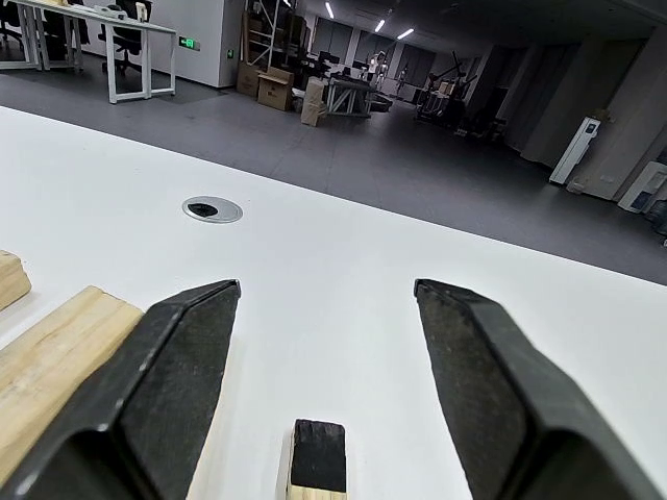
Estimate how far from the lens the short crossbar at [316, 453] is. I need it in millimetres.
Close to 140 mm.

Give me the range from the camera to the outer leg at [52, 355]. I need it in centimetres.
It's roughly 14.0 cm from the lens.

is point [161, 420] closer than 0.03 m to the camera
no

